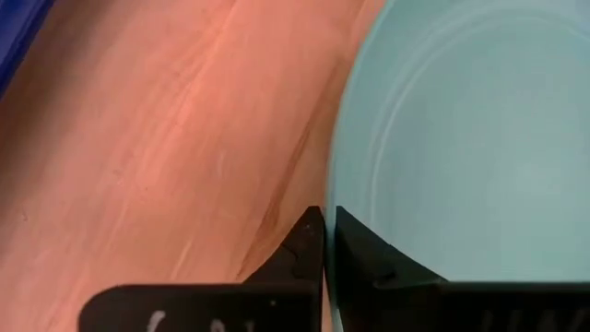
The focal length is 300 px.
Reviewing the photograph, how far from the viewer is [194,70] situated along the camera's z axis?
98 mm

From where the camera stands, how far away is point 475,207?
0.409ft

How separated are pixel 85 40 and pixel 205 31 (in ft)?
0.12

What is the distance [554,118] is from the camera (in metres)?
0.13

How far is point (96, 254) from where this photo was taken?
0.309 ft

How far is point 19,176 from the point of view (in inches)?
3.47

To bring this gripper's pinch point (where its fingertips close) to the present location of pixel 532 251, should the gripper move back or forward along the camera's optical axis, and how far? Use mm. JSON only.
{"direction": "forward", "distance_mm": 24}

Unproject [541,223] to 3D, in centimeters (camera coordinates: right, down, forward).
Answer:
(10.9, 2.4, 13.2)

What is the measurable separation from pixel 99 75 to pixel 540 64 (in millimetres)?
167

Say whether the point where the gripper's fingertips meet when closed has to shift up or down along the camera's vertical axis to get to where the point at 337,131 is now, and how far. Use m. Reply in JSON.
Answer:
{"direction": "up", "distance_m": 0.033}

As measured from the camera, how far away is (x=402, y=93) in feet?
0.37

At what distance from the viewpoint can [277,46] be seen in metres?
0.10

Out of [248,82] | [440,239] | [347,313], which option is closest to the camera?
[347,313]

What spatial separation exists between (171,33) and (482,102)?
0.393ft

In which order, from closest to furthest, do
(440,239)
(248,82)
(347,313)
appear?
(347,313) < (248,82) < (440,239)

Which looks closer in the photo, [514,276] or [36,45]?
[36,45]

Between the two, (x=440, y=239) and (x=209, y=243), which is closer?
(x=209, y=243)

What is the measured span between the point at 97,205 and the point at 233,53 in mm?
66

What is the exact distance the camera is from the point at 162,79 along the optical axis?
0.314ft

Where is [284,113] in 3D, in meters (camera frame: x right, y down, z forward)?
(-0.005, -0.019, 0.105)

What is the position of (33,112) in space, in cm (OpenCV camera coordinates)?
(-7.9, -1.7, 8.8)

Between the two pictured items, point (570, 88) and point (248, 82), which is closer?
point (248, 82)

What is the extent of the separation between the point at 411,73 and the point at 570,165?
0.09 metres

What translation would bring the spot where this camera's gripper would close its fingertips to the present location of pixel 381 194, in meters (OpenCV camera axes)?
(0.022, -0.010, 0.004)

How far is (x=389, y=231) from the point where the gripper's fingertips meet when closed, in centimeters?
2.7

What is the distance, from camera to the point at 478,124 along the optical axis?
12.1cm

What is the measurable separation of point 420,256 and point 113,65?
130 mm
